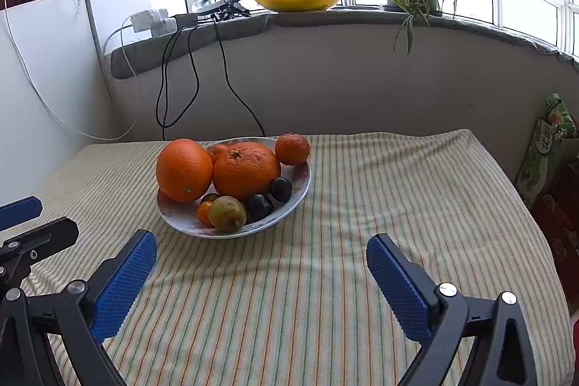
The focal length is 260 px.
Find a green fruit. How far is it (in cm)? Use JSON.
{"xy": [226, 210], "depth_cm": 21.7}
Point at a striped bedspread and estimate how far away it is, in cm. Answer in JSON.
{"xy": [270, 333], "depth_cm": 16.0}
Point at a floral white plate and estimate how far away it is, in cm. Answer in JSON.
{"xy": [179, 216], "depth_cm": 25.6}
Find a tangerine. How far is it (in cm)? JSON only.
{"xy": [184, 169], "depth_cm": 24.7}
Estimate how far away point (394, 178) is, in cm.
28.7
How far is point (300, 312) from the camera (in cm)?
17.2
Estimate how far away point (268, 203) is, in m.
0.247
